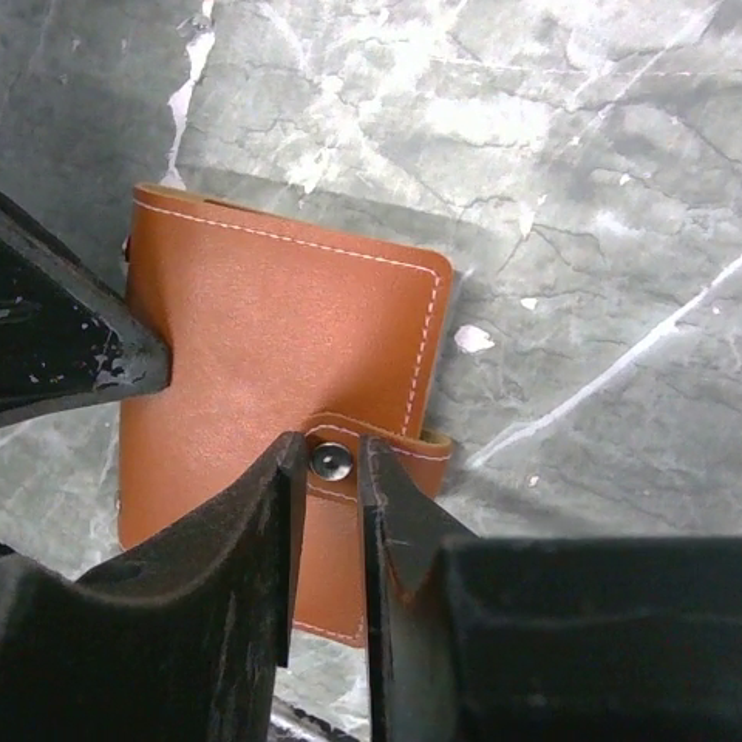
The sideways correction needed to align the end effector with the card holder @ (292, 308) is 0.9 cm to the left.
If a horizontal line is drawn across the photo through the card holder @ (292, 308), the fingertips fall below it.
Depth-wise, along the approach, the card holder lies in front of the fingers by 2.6 cm.
